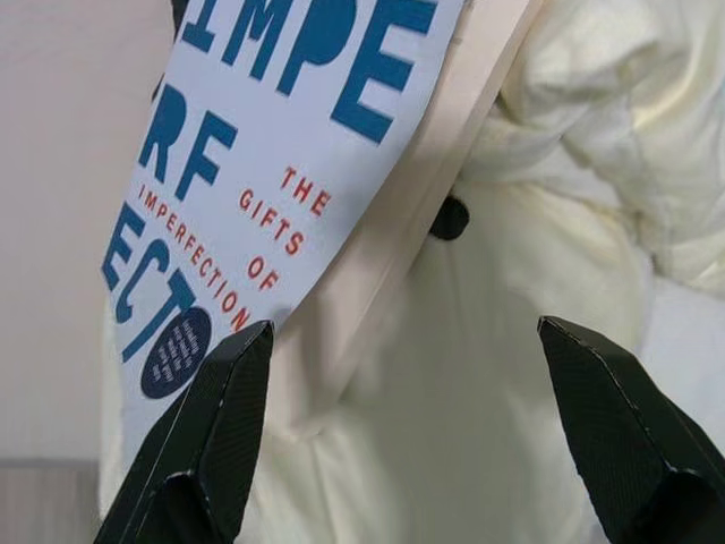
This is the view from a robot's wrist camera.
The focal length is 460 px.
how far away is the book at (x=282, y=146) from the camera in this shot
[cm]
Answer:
approximately 14.8 cm
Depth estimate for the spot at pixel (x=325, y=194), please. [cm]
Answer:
approximately 13.9 cm
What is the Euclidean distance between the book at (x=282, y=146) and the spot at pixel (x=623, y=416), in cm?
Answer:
approximately 11.8 cm
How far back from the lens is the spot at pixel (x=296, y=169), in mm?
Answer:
approximately 145 mm
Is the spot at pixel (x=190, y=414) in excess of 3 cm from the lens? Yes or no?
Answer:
yes
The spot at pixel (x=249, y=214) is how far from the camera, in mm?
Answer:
approximately 157 mm
